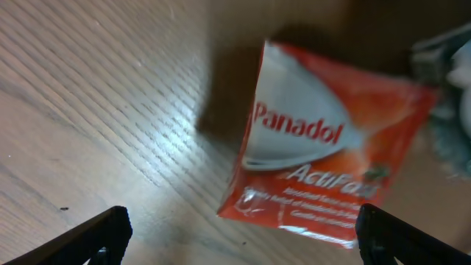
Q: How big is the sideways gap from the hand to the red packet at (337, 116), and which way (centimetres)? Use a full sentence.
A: Seen from the wrist camera, the red packet at (337, 116) is offset from the fingertips by 4.0 centimetres right.
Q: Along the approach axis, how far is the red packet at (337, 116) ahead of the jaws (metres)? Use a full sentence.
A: The fingertips would draw level with the red packet at (337, 116) after a forward move of 0.016 metres.
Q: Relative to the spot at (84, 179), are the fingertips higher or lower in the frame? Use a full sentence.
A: In the frame, the fingertips appear lower than the spot at (84, 179).
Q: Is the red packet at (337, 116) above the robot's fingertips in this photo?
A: Yes.
